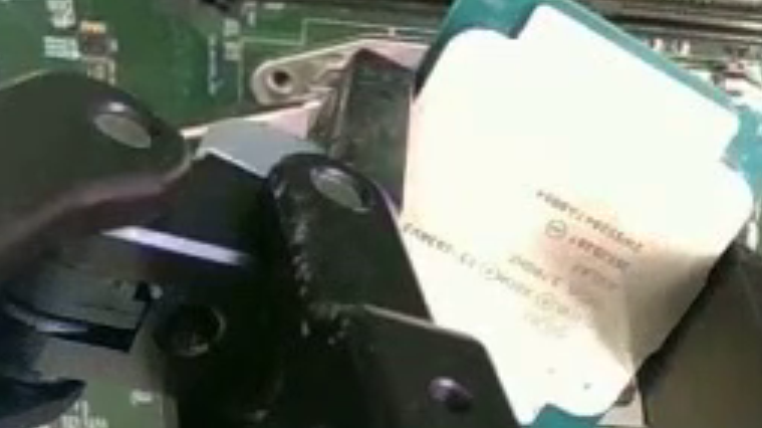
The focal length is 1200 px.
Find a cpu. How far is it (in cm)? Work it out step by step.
Position in the image: (567, 236)
Endpoints: (413, 95), (691, 302)
Size in pixels = sqrt((691 - 413)^2 + (302 - 95)^2) = 347 px
Real size: about 4.3 cm
Depth = focal length * real size / size in pixels = 1200 * 4.3 / 347 = 14.9 cm
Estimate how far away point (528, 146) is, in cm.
14.2
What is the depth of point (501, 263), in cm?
14.8
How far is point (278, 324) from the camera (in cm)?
10.3
